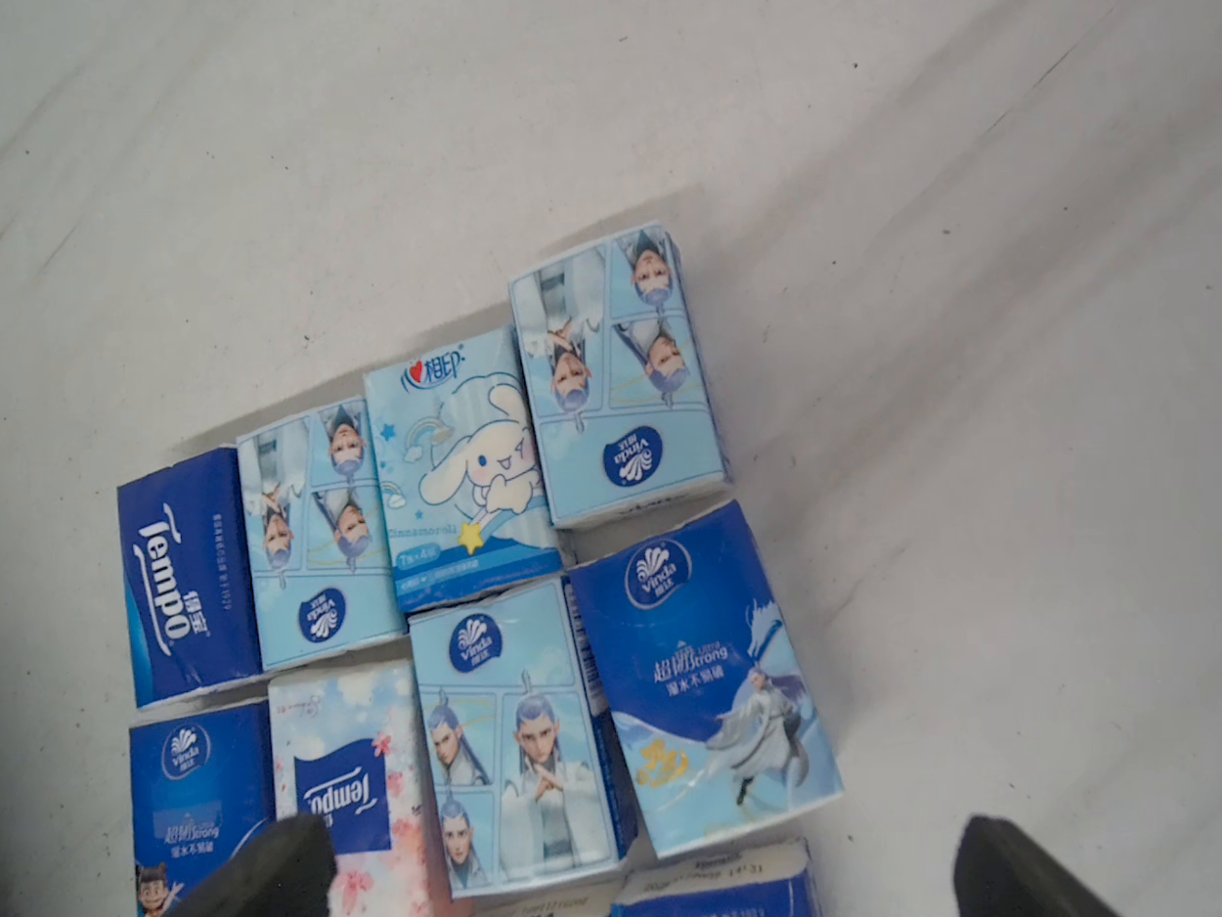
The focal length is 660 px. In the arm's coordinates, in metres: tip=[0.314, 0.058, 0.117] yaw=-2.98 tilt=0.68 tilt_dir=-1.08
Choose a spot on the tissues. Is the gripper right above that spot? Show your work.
Tissues: at (502, 543)
Going straight down, the gripper lands at: (720, 748)
Offset right in the image ~ -0.062 m
Offset up in the image ~ 0.050 m
Image right, in the arm's axes = (cos(yaw), sin(yaw)) = (cos(-2.98), sin(-2.98)) = (-0.987, -0.161)
Image up, in the arm's axes = (-sin(yaw), cos(yaw)) = (0.161, -0.987)
Move = offset right * image right + offset up * image up = -0.062 * (-0.987, -0.161) + 0.050 * (0.161, -0.987) = (0.069, -0.039) m
Target = tip + move = (0.314, 0.058) + (0.069, -0.039) = (0.383, 0.019) m
Distance to move = sqrt(0.069**2 + (-0.039)**2) = 0.079 m
Lined up (within 0.02 m)? 0.079 >= 0.02, so no
